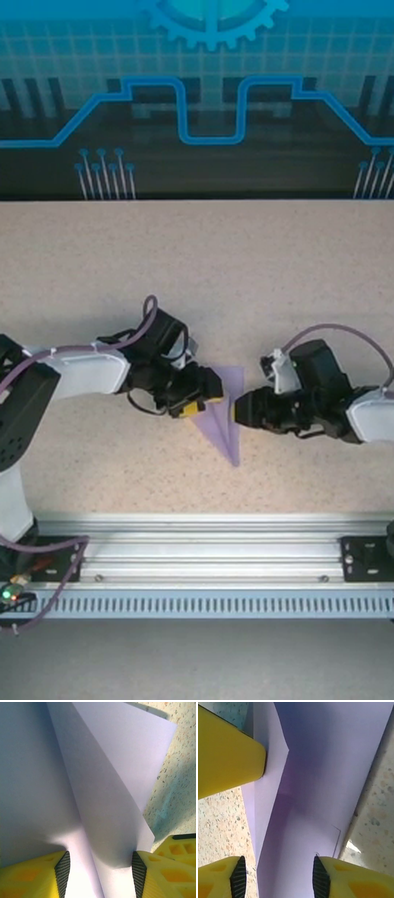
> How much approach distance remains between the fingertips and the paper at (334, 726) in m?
0.037 metres.
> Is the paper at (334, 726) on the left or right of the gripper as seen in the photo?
Right, I think.
